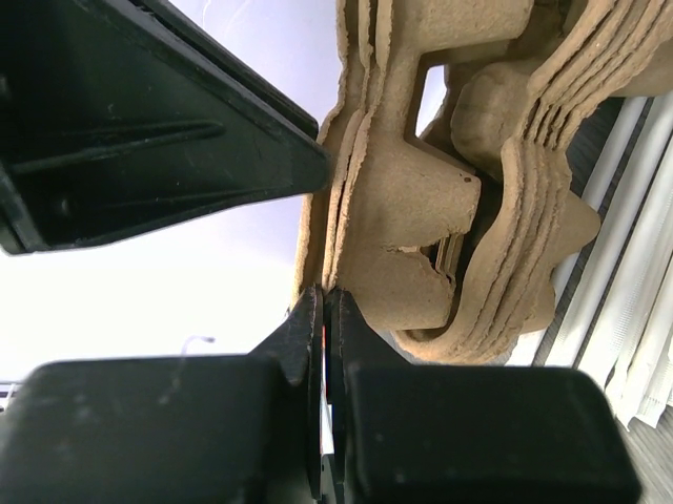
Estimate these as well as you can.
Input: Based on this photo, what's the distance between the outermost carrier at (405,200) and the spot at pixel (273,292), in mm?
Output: It's about 426 mm.
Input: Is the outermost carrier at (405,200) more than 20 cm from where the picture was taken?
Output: Nope.
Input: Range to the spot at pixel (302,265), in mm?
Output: 137 mm.
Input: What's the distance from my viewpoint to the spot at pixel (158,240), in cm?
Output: The camera is 44.2 cm from the spot at pixel (158,240).
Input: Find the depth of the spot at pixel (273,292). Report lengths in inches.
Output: About 21.1 in from the camera.
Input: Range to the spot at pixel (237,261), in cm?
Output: 48.6 cm, roughly.
